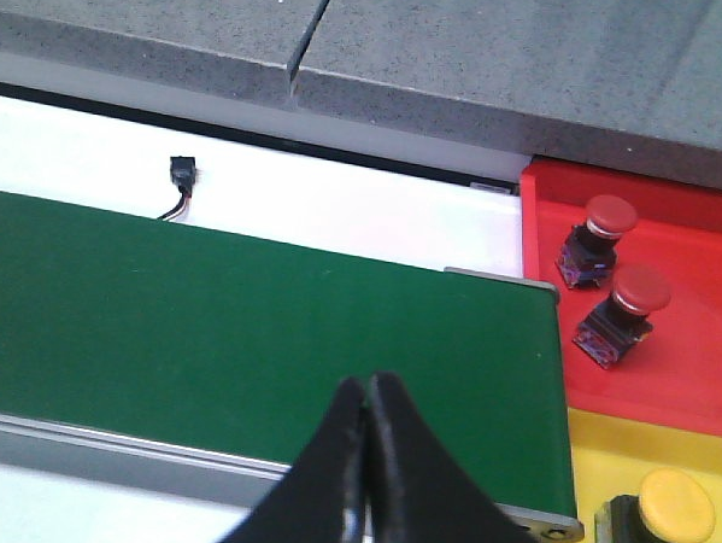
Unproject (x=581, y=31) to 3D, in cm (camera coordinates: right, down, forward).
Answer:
(21.9, -23.7, 58.7)

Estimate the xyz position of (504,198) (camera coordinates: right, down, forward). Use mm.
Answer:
(136, -69, 559)

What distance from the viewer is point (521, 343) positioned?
36.7 centimetres

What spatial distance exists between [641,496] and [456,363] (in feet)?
0.38

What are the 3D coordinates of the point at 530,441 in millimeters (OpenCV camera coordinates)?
(93, 92, 326)

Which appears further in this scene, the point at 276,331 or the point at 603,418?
the point at 603,418

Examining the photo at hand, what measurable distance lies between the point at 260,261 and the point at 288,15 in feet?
0.92

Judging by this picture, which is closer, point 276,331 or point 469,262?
point 276,331

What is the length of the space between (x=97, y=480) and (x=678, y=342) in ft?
1.39

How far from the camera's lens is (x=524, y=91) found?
507 mm

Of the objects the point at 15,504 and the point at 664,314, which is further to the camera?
the point at 664,314

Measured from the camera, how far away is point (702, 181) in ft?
1.66

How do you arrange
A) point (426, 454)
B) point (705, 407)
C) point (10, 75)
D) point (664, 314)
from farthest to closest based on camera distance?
point (10, 75) > point (664, 314) > point (705, 407) > point (426, 454)

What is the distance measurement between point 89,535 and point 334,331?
0.18 meters

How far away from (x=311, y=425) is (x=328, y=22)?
0.39 metres

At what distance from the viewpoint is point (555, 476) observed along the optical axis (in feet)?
1.03

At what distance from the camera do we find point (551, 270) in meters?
0.50

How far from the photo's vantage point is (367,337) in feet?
1.18

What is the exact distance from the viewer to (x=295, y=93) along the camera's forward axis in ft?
1.67

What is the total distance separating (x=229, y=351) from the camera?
0.34m

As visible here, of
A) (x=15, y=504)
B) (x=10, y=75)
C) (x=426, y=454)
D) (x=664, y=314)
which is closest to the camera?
(x=426, y=454)

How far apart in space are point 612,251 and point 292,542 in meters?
0.45

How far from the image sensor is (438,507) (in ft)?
0.23
